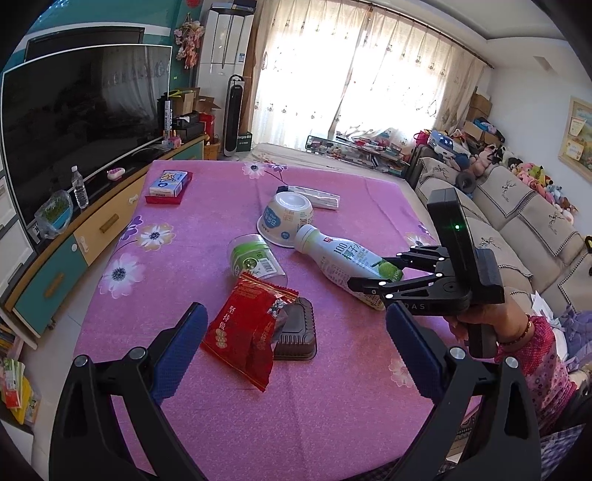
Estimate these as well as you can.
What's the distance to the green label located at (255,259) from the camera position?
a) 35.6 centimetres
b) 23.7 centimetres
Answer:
b
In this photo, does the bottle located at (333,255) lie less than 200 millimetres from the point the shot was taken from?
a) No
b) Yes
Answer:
a
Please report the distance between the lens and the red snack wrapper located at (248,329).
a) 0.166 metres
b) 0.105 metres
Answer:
a
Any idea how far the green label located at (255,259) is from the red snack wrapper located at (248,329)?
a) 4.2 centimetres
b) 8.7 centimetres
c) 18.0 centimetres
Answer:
b
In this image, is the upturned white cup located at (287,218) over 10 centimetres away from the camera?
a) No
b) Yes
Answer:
b
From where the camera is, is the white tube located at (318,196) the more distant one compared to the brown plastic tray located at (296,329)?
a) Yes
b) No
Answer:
a
